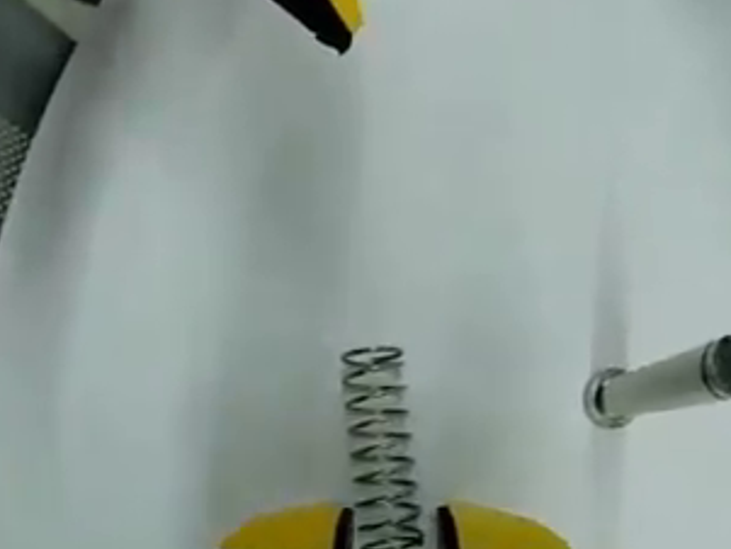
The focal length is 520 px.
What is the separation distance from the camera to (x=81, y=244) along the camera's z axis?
150 mm

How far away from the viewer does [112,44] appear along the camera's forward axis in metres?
0.180

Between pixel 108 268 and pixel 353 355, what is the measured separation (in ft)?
0.268

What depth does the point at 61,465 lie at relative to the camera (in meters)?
0.127

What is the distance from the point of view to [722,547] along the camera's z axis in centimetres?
11.1

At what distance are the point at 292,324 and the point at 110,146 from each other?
9.4cm

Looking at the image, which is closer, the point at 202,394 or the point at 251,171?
the point at 202,394

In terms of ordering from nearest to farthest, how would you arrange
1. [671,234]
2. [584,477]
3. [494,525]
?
[494,525] → [584,477] → [671,234]

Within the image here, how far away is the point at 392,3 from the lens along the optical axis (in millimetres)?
178

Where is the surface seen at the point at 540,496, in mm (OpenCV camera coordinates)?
(46, 58, 121)

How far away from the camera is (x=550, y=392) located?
13.0 centimetres

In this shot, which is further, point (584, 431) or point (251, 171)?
point (251, 171)

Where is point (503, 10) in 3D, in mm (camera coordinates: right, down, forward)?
(53, -102, 176)

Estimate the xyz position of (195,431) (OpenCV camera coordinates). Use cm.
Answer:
(-4.6, 4.2, 13.0)

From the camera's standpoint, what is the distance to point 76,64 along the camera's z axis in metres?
0.178

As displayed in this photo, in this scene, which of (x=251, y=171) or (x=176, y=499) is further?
(x=251, y=171)

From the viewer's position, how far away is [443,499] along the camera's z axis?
122mm

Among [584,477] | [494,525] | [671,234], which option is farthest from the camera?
[671,234]

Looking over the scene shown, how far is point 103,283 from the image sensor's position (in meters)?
0.145

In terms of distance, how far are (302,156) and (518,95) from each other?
7.5 cm

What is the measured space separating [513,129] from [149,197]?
11.9 cm

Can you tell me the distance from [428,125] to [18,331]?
151 millimetres

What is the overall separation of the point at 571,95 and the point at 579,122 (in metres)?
0.012
